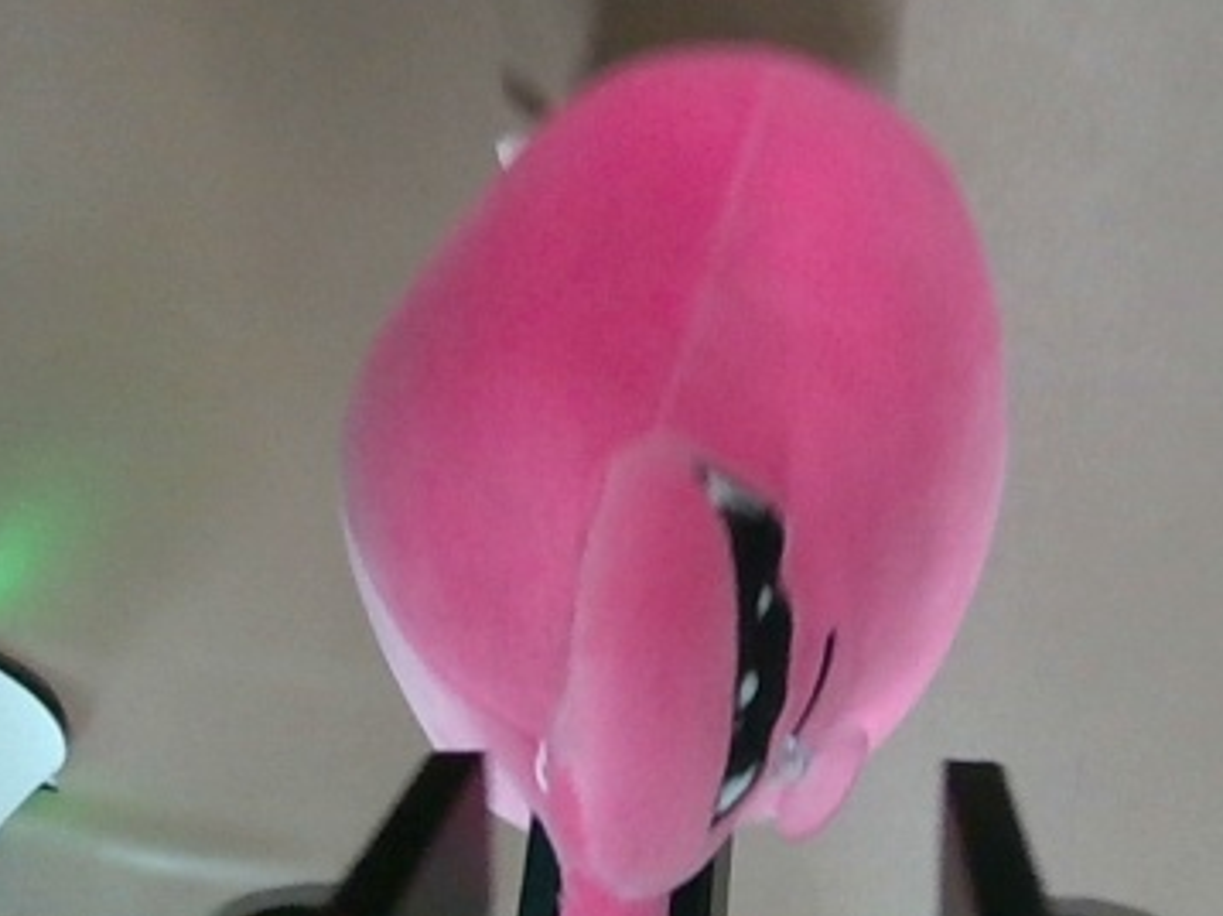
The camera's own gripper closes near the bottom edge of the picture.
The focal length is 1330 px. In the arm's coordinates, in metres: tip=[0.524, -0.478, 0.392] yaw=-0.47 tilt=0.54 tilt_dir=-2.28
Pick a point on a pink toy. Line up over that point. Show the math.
Pink toy: pixel (674, 432)
Going straight down, the gripper lands at: (830, 307)
Offset right in the image ≈ -0.025 m
Offset up in the image ≈ -0.006 m
Image right, in the arm's axes = (cos(yaw), sin(yaw)) = (cos(-0.47), sin(-0.47)) = (0.892, -0.453)
Image up, in the arm's axes = (-sin(yaw), cos(yaw)) = (0.453, 0.892)
Move = offset right × image right + offset up × image up = -0.025 × (0.892, -0.453) + (-0.006) × (0.453, 0.892) = (-0.025, 0.006) m
Target = tip + move = (0.524, -0.478) + (-0.025, 0.006) = (0.499, -0.472) m
Distance to move = √((-0.025)² + 0.006²) = 0.026 m
Already lined up (within 0.02 m)? 0.026 ≥ 0.02, so no
